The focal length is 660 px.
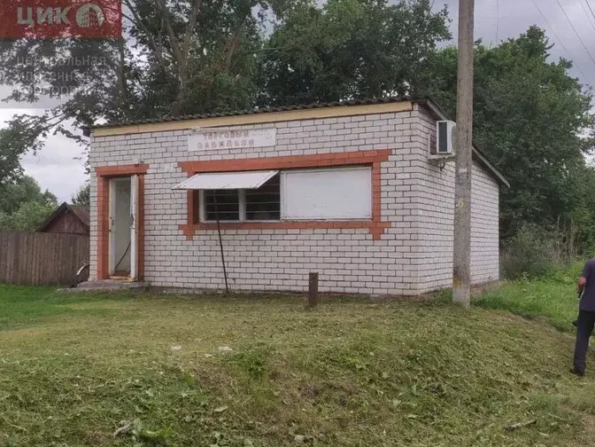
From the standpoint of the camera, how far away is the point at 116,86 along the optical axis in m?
23.6

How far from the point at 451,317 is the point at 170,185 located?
6.15 metres

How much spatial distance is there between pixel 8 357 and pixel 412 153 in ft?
22.3

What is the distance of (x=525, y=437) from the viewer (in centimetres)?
539

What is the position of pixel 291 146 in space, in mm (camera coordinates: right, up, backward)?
(-89, 1328, -11452)

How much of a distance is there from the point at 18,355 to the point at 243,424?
6.99ft

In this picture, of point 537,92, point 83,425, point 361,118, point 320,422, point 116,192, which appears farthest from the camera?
point 537,92

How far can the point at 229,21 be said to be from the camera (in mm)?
24727

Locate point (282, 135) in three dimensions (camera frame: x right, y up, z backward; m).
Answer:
(-0.26, 1.54, -11.57)

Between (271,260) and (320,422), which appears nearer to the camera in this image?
(320,422)

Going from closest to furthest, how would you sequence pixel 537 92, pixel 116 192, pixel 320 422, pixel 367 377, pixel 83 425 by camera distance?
pixel 83 425
pixel 320 422
pixel 367 377
pixel 116 192
pixel 537 92

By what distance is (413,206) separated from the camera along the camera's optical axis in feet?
34.0

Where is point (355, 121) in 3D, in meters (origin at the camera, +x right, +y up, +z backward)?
(0.97, 1.69, -10.90)

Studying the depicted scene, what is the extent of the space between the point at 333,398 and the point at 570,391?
3.05m

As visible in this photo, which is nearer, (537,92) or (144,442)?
(144,442)

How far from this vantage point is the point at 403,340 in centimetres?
725

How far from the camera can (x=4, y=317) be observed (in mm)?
9508

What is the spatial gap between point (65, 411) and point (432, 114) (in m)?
8.32

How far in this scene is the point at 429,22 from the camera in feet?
84.9

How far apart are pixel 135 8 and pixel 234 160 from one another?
46.8ft

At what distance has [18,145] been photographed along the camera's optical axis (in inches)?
893

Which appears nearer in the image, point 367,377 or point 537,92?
point 367,377

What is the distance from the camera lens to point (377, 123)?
10.7m
